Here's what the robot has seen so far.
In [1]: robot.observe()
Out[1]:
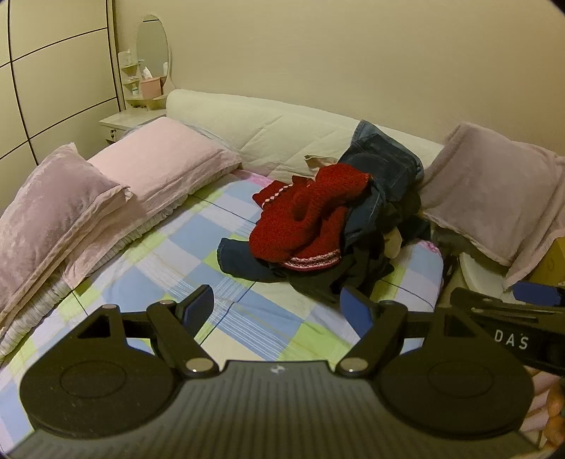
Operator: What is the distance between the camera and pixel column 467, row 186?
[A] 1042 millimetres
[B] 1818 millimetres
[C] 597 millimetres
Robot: [C]
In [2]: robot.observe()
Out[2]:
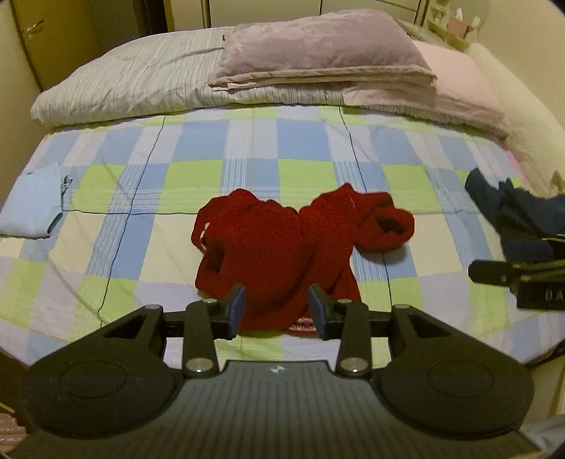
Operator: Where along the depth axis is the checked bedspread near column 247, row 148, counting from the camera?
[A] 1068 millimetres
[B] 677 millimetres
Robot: [B]
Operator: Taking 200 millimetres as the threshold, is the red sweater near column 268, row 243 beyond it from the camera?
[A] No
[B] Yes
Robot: [B]
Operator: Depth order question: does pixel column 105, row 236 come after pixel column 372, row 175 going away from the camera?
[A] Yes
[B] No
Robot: [B]
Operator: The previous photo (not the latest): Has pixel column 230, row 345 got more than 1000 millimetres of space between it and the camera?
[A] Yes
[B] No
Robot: [B]
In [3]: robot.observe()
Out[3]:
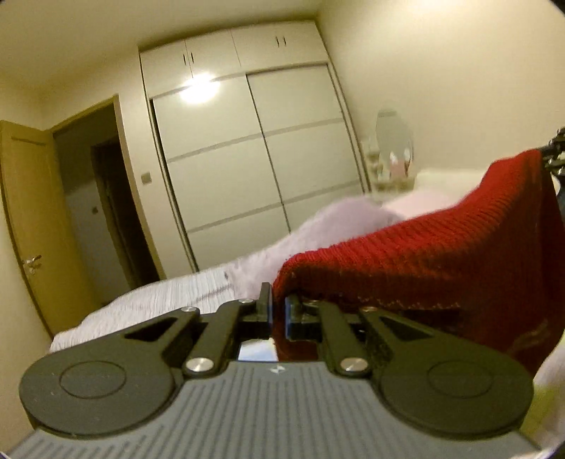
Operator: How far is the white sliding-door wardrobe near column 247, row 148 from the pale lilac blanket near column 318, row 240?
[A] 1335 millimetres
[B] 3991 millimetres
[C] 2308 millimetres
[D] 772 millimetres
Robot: [A]
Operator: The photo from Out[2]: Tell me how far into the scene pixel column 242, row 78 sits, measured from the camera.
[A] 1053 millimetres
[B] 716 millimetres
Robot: [B]
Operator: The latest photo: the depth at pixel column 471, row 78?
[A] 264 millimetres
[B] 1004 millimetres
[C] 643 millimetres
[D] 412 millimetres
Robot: [B]
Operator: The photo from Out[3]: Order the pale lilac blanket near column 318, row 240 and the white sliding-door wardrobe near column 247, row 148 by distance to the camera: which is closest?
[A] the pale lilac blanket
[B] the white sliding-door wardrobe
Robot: [A]
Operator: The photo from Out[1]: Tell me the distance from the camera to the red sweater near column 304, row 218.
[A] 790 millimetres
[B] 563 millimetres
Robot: [B]
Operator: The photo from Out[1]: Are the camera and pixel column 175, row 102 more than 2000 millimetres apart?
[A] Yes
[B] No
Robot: [B]
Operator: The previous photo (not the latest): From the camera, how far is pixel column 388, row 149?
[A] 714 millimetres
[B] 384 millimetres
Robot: [A]
